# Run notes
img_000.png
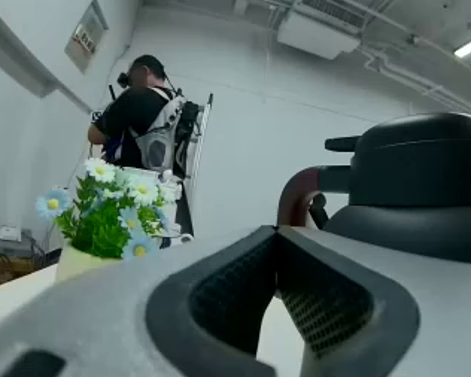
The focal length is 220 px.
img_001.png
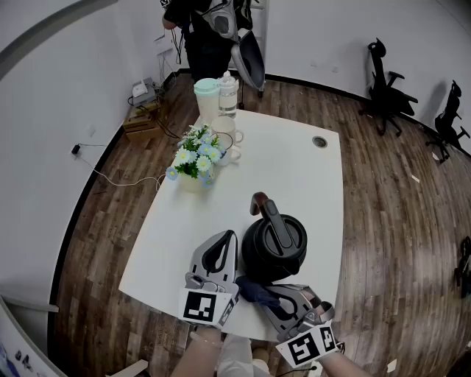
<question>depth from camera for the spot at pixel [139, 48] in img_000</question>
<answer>2.30 meters</answer>
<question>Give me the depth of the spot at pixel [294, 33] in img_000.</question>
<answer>2.23 meters</answer>
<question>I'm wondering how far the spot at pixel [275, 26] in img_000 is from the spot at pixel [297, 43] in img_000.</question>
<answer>0.47 meters</answer>
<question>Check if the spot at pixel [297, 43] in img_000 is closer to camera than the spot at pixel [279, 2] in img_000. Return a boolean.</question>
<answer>False</answer>
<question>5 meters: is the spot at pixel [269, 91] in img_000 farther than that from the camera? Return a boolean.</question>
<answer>False</answer>
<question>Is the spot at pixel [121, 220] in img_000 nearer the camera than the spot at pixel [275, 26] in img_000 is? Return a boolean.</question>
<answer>True</answer>
